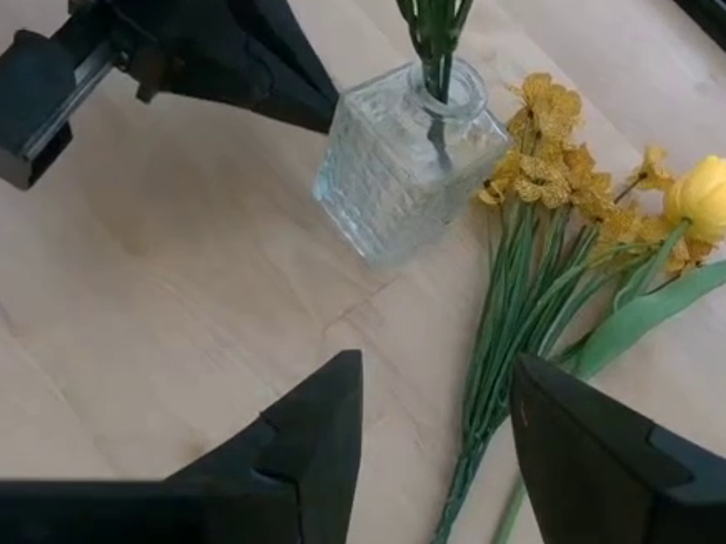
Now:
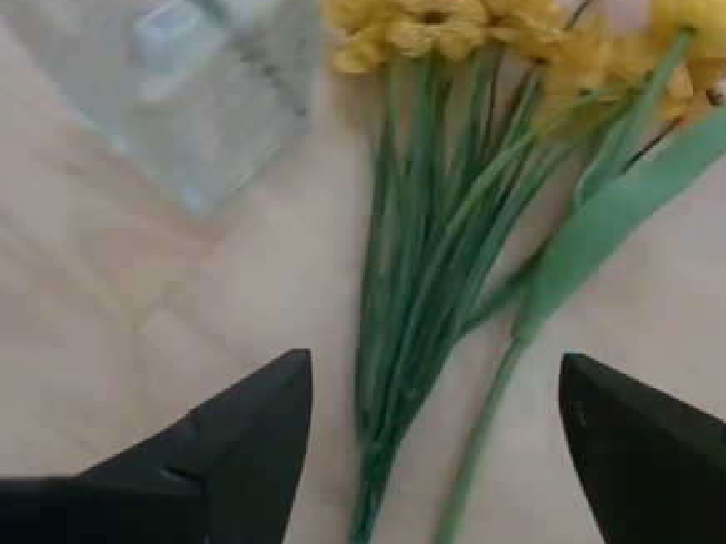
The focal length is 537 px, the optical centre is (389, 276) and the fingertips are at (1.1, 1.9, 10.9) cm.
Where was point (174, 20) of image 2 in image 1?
[428, 156]
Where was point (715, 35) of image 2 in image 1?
[702, 226]
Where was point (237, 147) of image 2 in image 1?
[408, 233]
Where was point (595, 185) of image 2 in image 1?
[626, 299]
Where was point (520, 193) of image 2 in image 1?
[576, 299]
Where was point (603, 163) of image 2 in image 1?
[631, 288]
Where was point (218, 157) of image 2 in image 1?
[398, 236]
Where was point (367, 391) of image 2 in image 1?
[470, 400]
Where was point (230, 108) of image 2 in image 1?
[422, 212]
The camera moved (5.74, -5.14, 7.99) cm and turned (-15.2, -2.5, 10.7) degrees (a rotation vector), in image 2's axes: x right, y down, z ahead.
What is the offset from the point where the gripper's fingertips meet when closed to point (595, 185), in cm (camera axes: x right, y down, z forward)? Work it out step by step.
Same point in image 1: (626, 299)
Lens distortion: small
Corrected for the turn = (626, 299) rotated by (15.2, 2.5, -10.7) degrees = (650, 104)
Parallax in y = 104 - 185 = -81 px
Pixels from centre = 104 - 276 = -172 px
Depth = (focal length · move down - pixels from centre · move ahead) / parallax = (537 · (-5.14) - (-172) · 7.99) / (-81) = (-2760.18 - (-1374.28)) / (-81) = -1385.9 / (-81) = 17.1 cm
Right of the camera = (x - centre x) · depth / focal length = (595 - 389) · 17.1 / 537 = 6.6 cm
Down from the camera = (y - centre y) · depth / focal length = (185 - 276) · 17.1 / 537 = -2.9 cm
Offset = (right, down, depth) - fingertips = (6.6, -2.9, 17.1) - (1.1, 1.9, 10.9) = (5.5, -4.8, 6.2) cm
Would closing now pinch that exact spot? no
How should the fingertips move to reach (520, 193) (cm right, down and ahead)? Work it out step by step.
Same point in image 1: (576, 299)
Lens distortion: small
Corrected for the turn = (576, 299) rotated by (15.2, 2.5, -10.7) degrees = (597, 115)
Parallax in y = 115 - 193 = -78 px
Pixels from centre = 115 - 276 = -161 px
Depth = (focal length · move down - pixels from centre · move ahead) / parallax = (537 · (-5.14) - (-161) · 7.99) / (-78) = (-2760.18 - (-1286.39)) / (-78) = -1473.79 / (-78) = 18.9 cm
Right of the camera = (x - centre x) · depth / focal length = (520 - 389) · 18.9 / 537 = 4.6 cm
Down from the camera = (y - centre y) · depth / focal length = (193 - 276) · 18.9 / 537 = -2.9 cm
Offset = (right, down, depth) - fingertips = (4.6, -2.9, 18.9) - (1.1, 1.9, 10.9) = (3.5, -4.8, 8.0) cm
Would closing now pinch that exact spot? no
